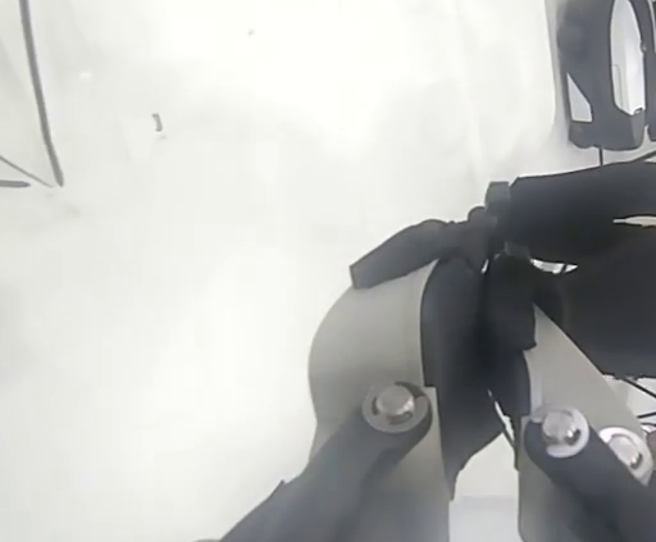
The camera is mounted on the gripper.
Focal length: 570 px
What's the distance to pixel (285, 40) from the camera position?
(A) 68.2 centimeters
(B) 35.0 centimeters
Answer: (B)
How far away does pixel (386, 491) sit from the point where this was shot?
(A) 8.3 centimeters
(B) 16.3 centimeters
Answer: (A)
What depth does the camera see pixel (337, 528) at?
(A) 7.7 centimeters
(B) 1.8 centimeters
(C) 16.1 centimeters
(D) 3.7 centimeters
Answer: (A)
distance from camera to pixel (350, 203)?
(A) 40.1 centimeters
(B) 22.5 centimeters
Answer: (A)
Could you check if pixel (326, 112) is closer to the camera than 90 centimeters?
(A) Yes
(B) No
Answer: (A)
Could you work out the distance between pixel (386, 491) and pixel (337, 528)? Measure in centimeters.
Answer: 0.9 centimeters
